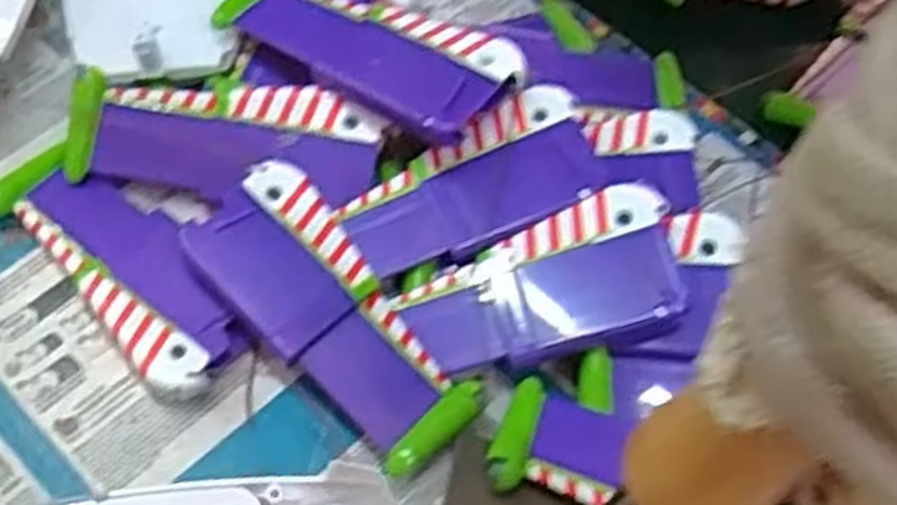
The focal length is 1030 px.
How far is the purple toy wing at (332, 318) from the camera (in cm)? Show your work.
Edge pixels: (237, 190), (452, 438)
Actual size: about 11.6 cm
Size in pixels = sqrt((452 - 237)^2 + (438 - 190)^2) = 328 px
Distance from the camera = focal length * actual size / size in pixels = 1030 * 11.6 / 328 = 36.4 cm
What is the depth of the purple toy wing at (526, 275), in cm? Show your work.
Edge pixels: (413, 334), (666, 207)
Actual size: about 10.2 cm
Size in pixels = sqrt((666 - 413)^2 + (334 - 207)^2) = 283 px
Distance from the camera = focal length * actual size / size in pixels = 1030 * 10.2 / 283 = 37.1 cm
